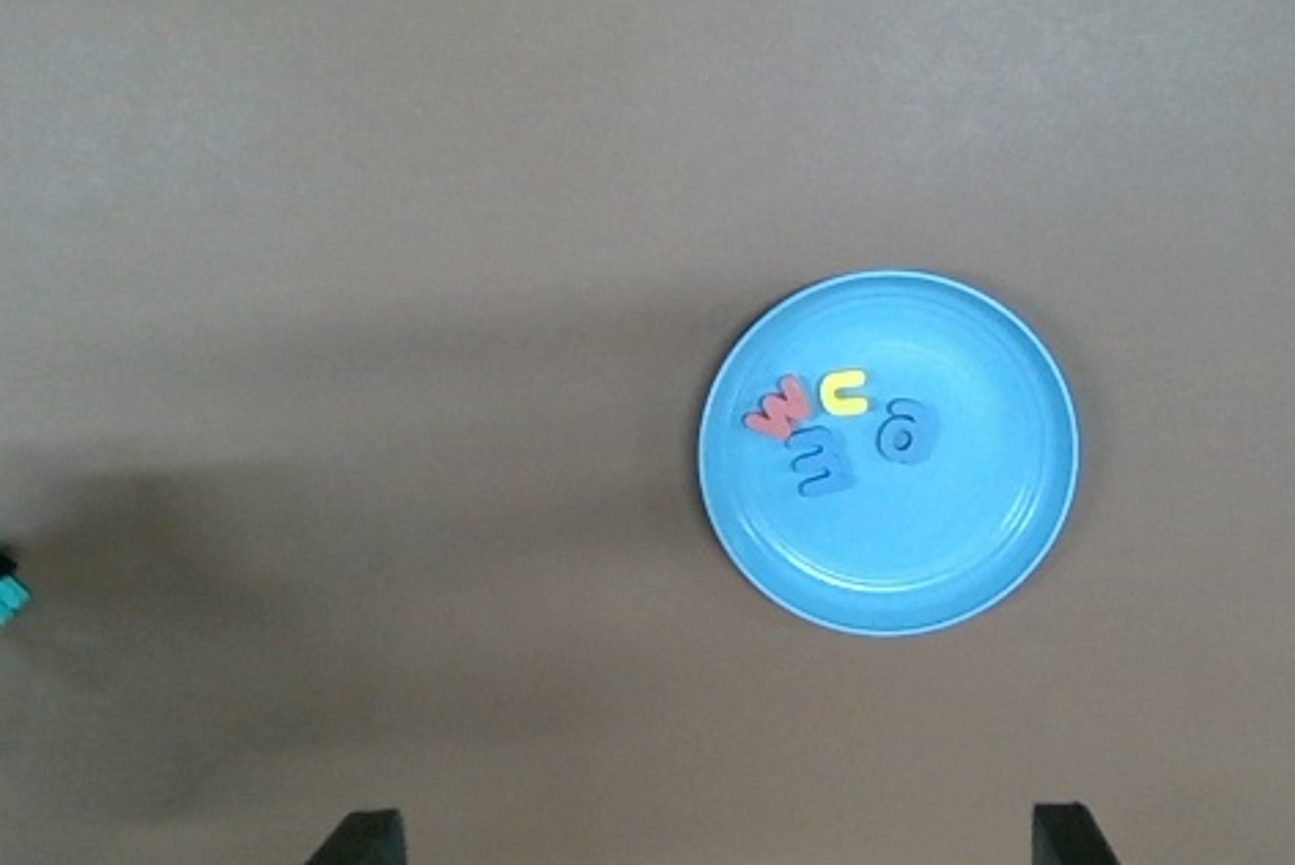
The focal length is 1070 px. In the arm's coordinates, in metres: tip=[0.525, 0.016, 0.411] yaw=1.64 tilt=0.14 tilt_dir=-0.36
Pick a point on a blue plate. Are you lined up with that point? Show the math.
Blue plate: pixel (953, 528)
Going straight down, the gripper lands at: (809, 362)
Error right in the picture ≈ 0.078 m
Error up in the picture ≈ -0.092 m
Picture right, in the arm's axes = (cos(yaw), sin(yaw)) = (cos(1.64), sin(1.64)) = (-0.069, 0.998)
Picture up, in the arm's axes = (-sin(yaw), cos(yaw)) = (-0.998, -0.069)
Move = error right · picture right + error up · picture up = 0.078 · (-0.069, 0.998) + (-0.092) · (-0.998, -0.069) = (0.086, 0.084) m
New position = tip + move = (0.525, 0.016) + (0.086, 0.084) = (0.611, 0.100) m
Distance to move = √(0.086² + 0.084²) = 0.120 m
Lined up (within 0.02 m)? 0.120 ≥ 0.02, so no
